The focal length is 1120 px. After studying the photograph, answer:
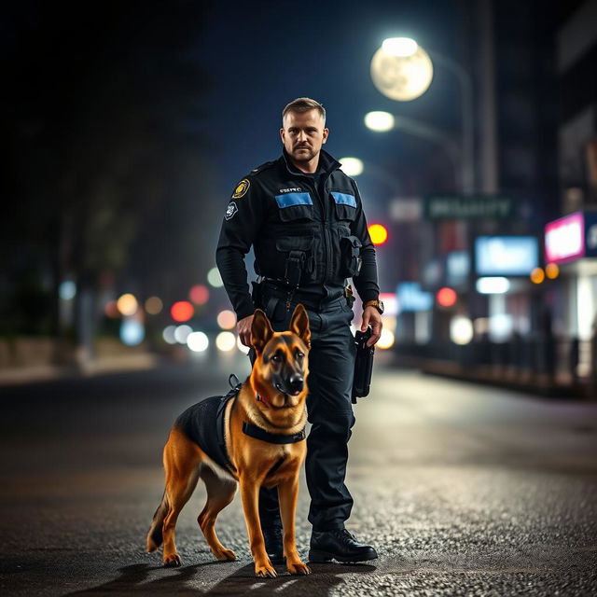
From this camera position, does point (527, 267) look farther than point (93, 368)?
No

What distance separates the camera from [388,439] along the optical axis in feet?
42.8

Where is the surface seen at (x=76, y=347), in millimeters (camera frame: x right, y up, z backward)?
(-9272, -2050, -46812)

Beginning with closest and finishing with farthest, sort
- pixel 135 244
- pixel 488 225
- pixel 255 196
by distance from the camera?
1. pixel 255 196
2. pixel 488 225
3. pixel 135 244

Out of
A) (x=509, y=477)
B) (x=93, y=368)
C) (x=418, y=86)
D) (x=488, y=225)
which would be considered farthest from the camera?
(x=488, y=225)

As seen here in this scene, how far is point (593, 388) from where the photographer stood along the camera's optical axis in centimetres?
2091

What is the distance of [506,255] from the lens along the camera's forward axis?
32.8 meters

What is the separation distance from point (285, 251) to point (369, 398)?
52.3 ft

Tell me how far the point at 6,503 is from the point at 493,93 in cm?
5374

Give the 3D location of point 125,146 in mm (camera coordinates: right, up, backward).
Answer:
(-7246, 6348, -46844)

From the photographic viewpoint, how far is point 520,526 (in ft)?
22.3

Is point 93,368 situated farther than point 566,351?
Yes

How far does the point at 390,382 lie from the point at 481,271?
5110mm

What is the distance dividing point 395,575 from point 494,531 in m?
1.55

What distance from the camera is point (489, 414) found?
17.2m

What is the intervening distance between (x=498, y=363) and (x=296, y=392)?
25213mm

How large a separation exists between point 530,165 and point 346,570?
56.1 metres

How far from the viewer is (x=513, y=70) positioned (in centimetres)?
5931

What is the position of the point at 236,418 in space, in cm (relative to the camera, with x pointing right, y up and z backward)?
(-28, -55, -509)

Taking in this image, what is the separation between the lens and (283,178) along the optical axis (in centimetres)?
560

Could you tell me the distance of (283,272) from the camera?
5520 millimetres

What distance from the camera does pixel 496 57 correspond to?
59.0m

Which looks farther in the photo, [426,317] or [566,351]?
[426,317]
